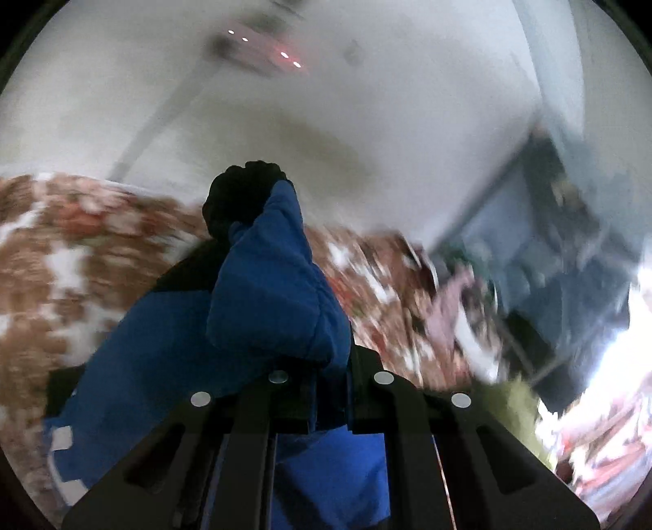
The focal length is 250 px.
Prompt: Which one is more in the foreground, the spot at (398, 261) or the blue sleeve @ (269, 302)?
Response: the blue sleeve @ (269, 302)

Prompt: How much is the distance from the spot at (372, 206) to the blue sleeve @ (269, 302)?
Response: 33.1 inches

Prompt: Camera-to-spot at (500, 400) range?
Response: 22.6 inches

Prompt: What's the length of the vector from the spot at (413, 154) to the spot at (500, 400)?
Response: 33.8 inches

Prompt: What is the distance between the spot at (234, 144) and the spot at (440, 162), measured point to point?
Response: 29.0 inches

